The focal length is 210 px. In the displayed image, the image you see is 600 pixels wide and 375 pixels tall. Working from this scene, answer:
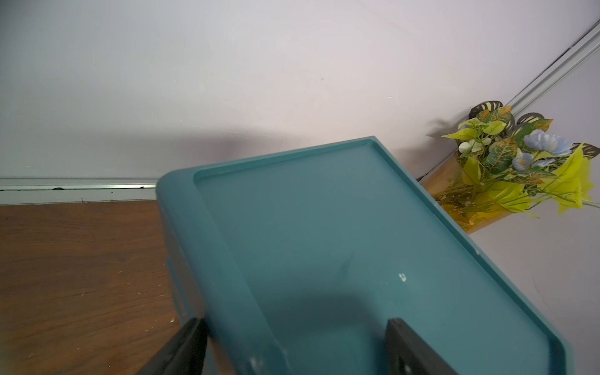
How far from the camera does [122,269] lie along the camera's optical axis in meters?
0.253

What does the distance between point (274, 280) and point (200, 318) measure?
0.032 metres

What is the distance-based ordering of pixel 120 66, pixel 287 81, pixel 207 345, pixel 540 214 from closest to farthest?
pixel 207 345
pixel 120 66
pixel 287 81
pixel 540 214

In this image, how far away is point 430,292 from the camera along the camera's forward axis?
0.126 metres

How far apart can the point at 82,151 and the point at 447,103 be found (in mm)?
617

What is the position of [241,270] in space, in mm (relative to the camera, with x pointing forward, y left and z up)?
(93, 26, -30)

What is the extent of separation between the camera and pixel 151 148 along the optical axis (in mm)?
294

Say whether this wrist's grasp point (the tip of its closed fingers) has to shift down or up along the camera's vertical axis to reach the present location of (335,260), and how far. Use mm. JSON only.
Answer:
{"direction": "up", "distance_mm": 19}

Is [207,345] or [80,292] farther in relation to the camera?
[80,292]

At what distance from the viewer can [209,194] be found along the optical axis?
0.350ft

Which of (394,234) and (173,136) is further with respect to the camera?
(173,136)

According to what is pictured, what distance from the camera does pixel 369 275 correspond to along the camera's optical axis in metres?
0.117

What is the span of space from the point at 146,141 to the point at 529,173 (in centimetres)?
63.2

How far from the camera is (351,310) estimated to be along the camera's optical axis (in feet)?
0.333

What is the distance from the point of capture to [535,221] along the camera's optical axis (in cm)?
51.8

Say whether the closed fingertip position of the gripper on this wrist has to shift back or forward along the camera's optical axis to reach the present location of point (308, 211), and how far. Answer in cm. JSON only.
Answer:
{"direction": "forward", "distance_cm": 3.1}

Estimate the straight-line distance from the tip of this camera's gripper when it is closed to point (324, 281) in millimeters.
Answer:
19

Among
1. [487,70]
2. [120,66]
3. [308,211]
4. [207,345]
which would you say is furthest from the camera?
[487,70]

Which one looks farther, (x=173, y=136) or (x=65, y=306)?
(x=173, y=136)

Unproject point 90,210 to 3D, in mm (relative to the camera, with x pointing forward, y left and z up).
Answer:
(274, 274, -15)

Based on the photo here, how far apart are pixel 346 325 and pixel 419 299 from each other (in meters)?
0.053

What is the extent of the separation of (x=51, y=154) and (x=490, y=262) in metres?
0.469

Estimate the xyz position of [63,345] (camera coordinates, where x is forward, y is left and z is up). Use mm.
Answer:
(202, 229, -132)

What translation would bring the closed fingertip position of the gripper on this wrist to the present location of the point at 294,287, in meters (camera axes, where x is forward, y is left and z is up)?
(0.002, 0.003, 0.012)

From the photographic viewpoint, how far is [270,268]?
9.9cm

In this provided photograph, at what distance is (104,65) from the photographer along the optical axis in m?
0.210
